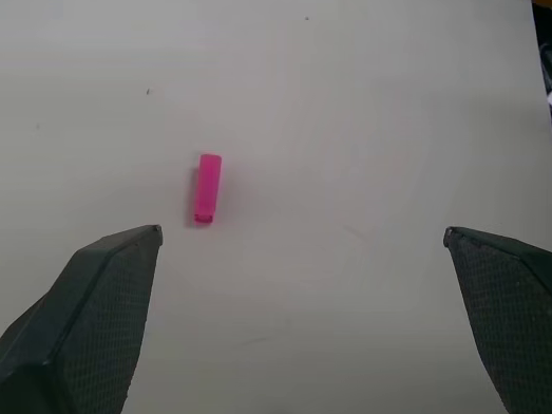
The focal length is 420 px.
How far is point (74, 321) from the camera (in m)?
0.060
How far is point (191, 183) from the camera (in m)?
0.197
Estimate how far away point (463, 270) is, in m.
0.094
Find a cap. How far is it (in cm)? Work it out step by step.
Location: (209, 187)
Edge pixels: (201, 225), (211, 154)
Size in the image = √((211 − 201)² + (225 − 154)²) = 72 px
Physical size ≈ 3.2 cm
Distance = focal length × physical size / size in the image = 420 × 3.2 / 72 = 18.7 cm
